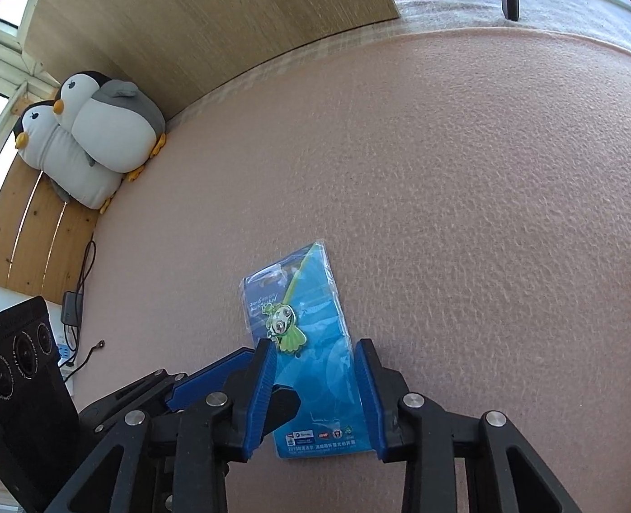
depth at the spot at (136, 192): 36.1 cm.
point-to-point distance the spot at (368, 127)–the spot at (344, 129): 1.8 cm.
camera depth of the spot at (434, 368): 10.7 cm.
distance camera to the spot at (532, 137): 10.8 cm.
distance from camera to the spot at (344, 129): 17.5 cm.
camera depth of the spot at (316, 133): 18.7 cm.
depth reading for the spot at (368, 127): 16.5 cm.
